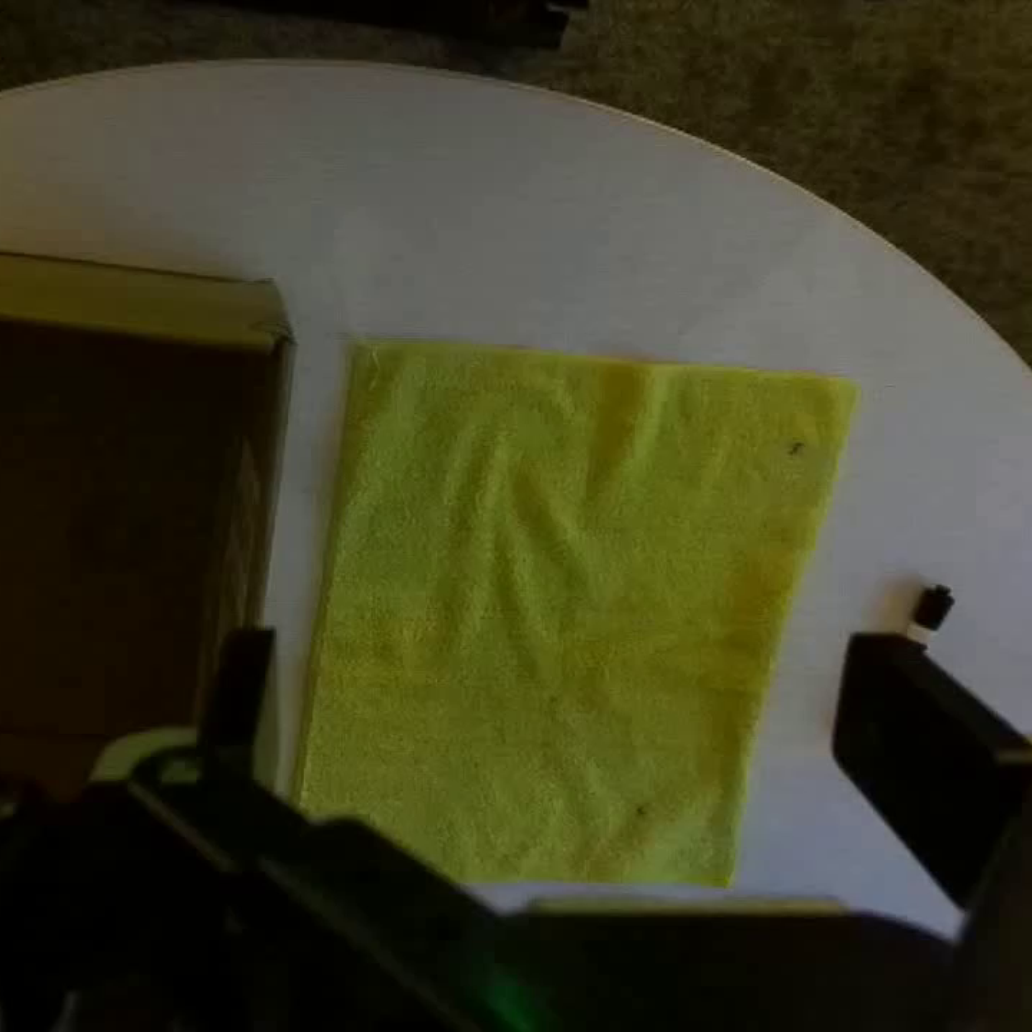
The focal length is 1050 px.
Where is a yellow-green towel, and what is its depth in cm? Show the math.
Pixel: (582, 496)
Opposite edges: (324, 586), (776, 646)
Apparent size = √((776 − 324)² + (646 − 586)²) = 456 px
Real size ≈ 29.7 cm
Distance from the camera = focal length × real size / apparent size = 1050 × 29.7 / 456 = 68.4 cm
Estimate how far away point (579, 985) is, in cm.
7.5
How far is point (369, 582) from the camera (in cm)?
65.3
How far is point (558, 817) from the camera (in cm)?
71.7
